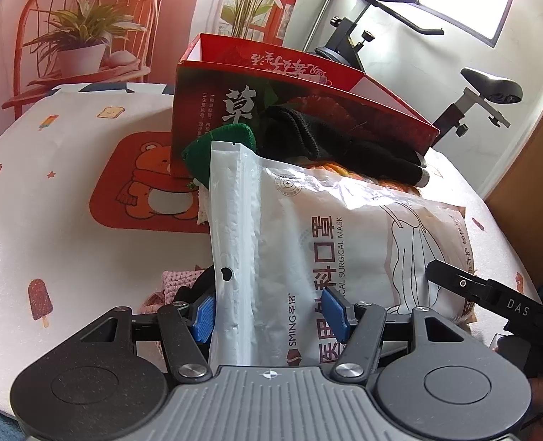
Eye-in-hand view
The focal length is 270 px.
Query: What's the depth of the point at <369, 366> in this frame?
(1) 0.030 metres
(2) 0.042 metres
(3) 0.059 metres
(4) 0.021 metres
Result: 3
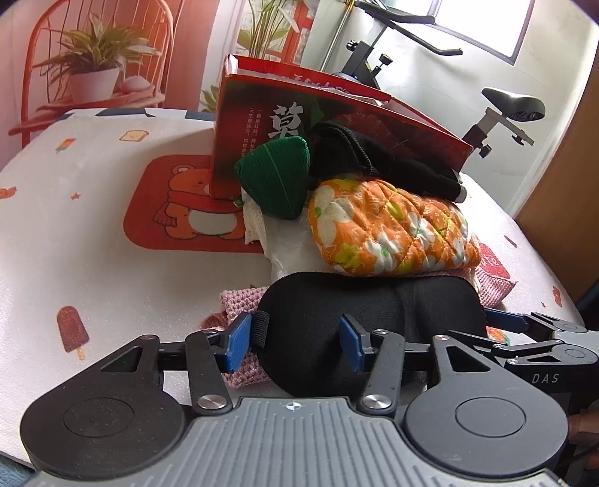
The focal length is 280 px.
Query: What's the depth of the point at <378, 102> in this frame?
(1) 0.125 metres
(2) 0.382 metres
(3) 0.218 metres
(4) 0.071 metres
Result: 2
